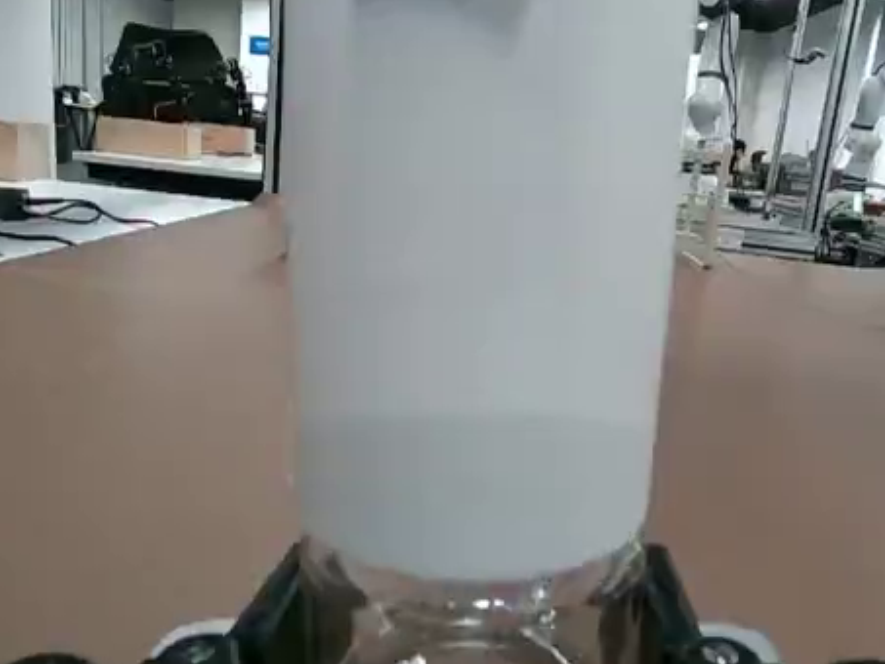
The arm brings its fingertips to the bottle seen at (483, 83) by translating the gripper 4 millimetres to the right, 89 millimetres up and 47 millimetres back.
